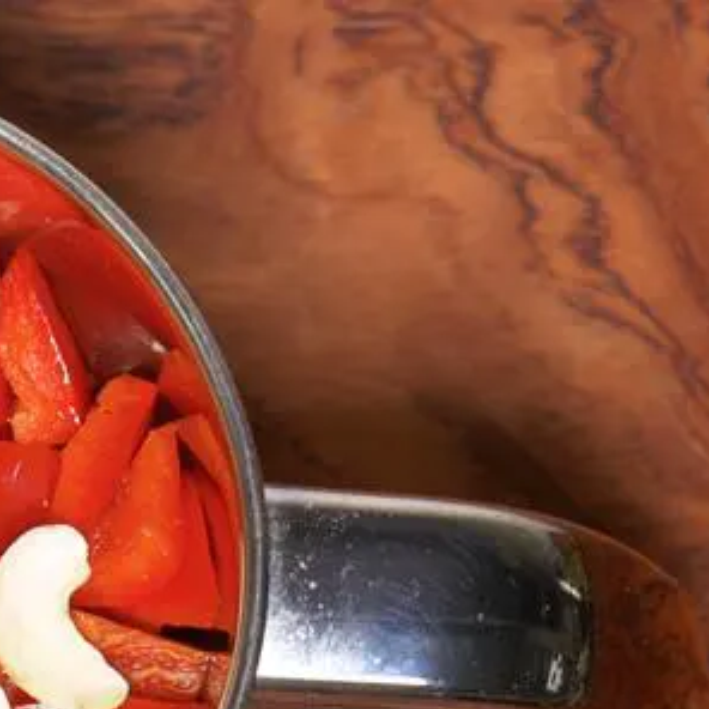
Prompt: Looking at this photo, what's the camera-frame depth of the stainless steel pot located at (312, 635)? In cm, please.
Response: Looks like 34.2 centimeters.

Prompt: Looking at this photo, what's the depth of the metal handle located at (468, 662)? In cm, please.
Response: Looks like 33.9 centimeters.

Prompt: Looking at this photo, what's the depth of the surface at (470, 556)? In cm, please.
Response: Looks like 34.1 centimeters.

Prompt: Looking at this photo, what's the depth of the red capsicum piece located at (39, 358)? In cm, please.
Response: Looks like 35.9 centimeters.

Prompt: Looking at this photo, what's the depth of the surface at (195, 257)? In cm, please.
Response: Looks like 38.9 centimeters.

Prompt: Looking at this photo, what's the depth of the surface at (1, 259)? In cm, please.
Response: Looks like 36.8 centimeters.

